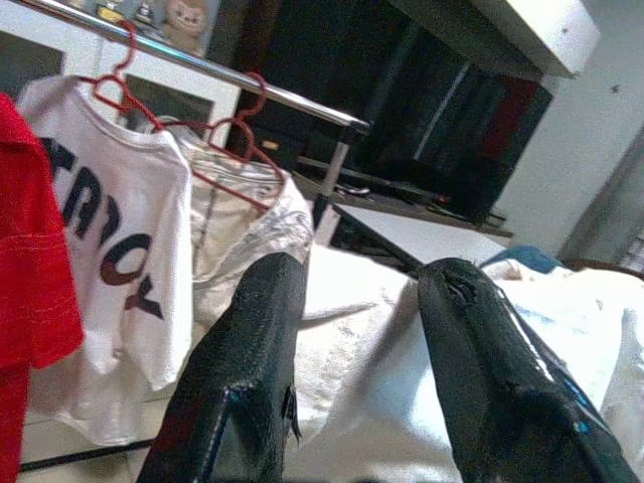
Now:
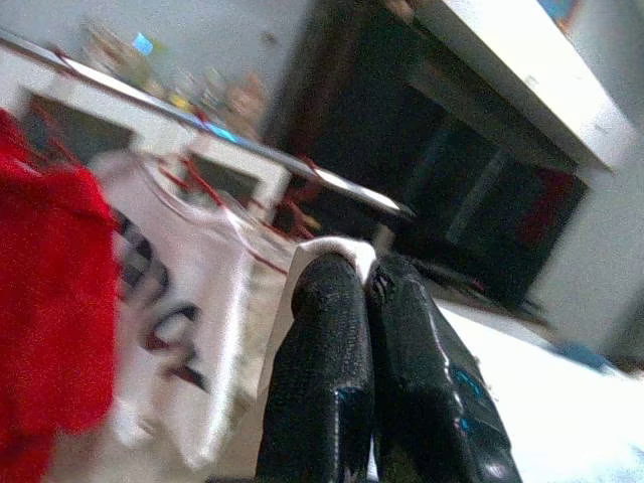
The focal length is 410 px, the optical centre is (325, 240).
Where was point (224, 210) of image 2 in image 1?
[164, 134]
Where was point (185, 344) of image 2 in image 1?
[141, 275]
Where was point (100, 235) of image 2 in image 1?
[32, 167]
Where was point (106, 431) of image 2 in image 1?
[81, 361]
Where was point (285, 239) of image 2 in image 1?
[240, 164]
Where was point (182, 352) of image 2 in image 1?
[139, 283]
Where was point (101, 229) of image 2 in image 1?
[32, 161]
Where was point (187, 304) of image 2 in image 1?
[137, 233]
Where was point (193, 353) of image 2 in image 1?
[149, 283]
